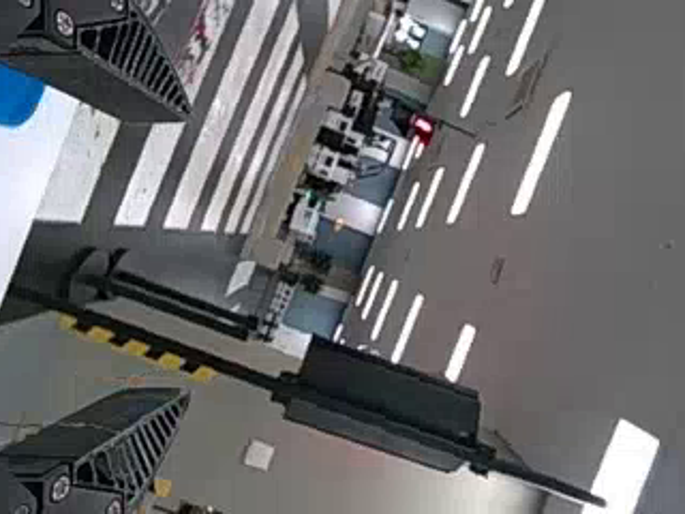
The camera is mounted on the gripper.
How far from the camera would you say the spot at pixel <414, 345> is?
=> 605.3 cm
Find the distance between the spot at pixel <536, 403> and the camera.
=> 289.0 cm
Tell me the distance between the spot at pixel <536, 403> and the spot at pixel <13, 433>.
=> 288.4 cm
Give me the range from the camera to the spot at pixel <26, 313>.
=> 201.6 cm
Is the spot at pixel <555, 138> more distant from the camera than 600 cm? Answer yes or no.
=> no
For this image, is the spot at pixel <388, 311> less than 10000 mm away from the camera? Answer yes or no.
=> yes
